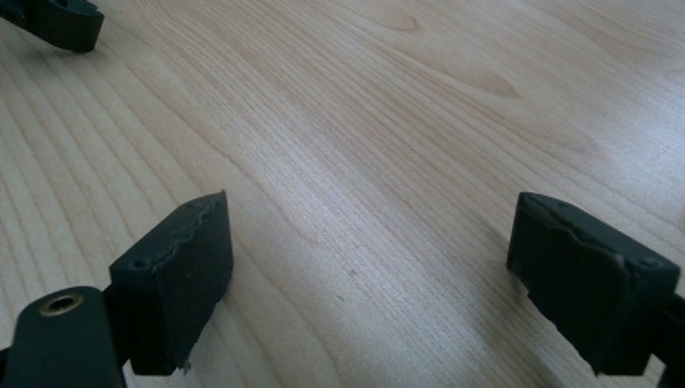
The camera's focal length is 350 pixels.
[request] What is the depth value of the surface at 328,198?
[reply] 11.1 centimetres
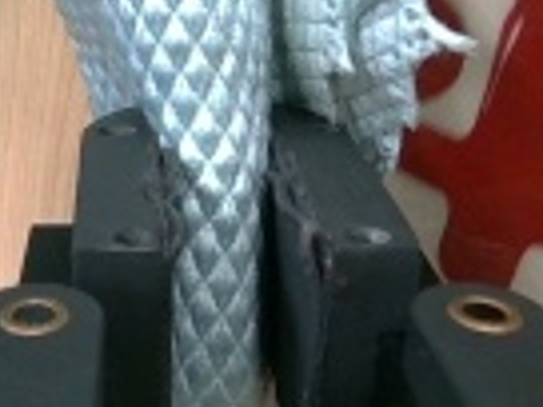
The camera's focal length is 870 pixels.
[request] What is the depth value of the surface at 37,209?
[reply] 21.8 centimetres
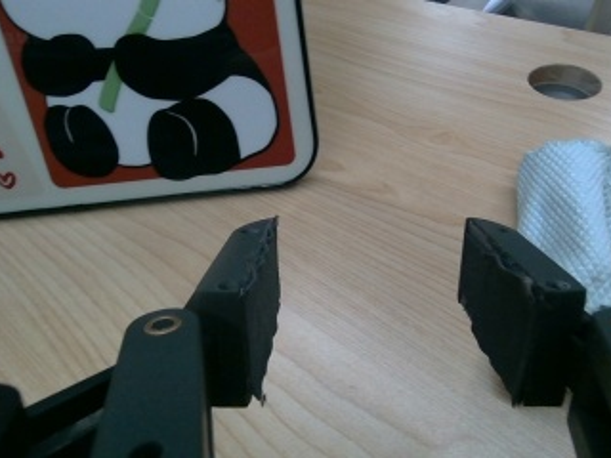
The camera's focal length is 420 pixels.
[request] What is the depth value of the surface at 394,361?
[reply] 17.3 centimetres
